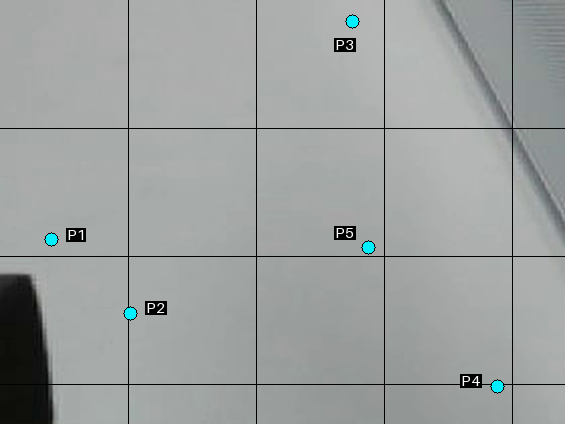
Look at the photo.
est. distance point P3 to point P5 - 130 mm.
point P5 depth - 454 mm.
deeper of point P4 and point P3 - Point P3.
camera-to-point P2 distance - 424 mm.
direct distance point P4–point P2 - 127 mm.
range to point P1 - 443 mm.
